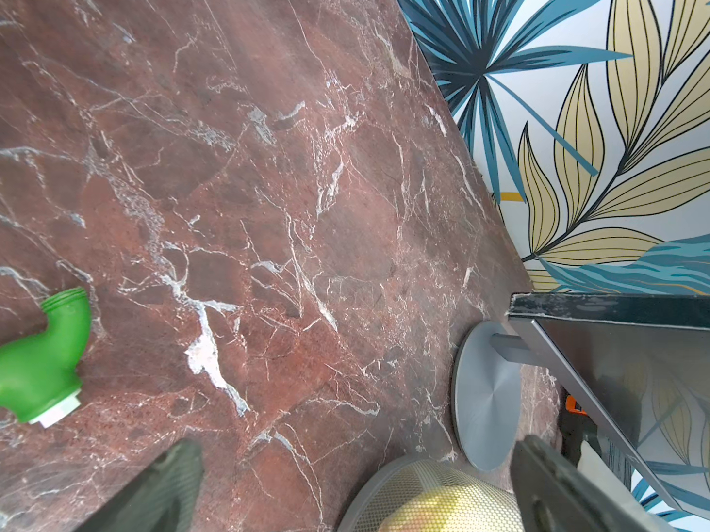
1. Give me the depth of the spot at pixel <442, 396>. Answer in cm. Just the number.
42.4
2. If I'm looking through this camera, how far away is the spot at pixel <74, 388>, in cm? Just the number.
17.5
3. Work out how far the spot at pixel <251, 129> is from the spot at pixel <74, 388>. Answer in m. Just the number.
0.207
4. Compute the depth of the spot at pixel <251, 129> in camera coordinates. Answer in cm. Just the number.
27.7
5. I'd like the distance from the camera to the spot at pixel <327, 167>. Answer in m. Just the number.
0.329
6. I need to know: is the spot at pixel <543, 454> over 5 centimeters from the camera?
yes
